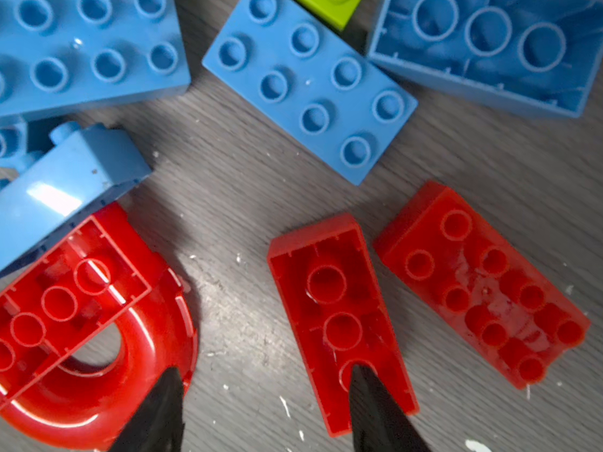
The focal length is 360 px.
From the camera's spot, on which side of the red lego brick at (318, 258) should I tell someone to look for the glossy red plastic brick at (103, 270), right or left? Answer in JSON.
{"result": "left"}
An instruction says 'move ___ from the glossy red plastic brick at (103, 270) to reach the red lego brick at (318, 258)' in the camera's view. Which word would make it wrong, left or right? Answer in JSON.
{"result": "left"}
